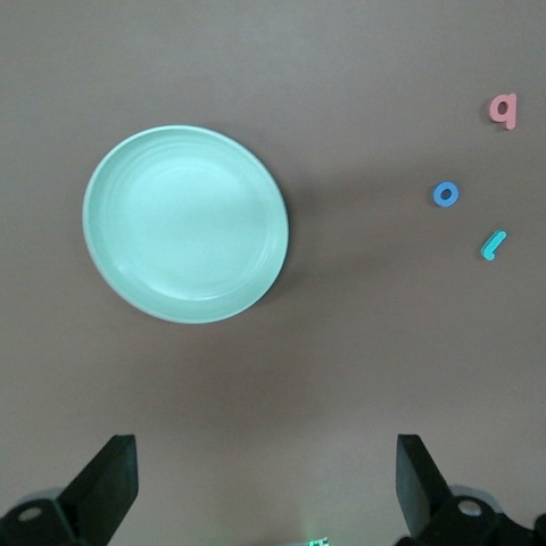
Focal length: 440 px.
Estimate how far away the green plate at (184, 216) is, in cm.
42.5
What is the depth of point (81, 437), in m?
0.542
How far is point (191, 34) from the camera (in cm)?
39.1
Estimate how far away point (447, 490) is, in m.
0.116
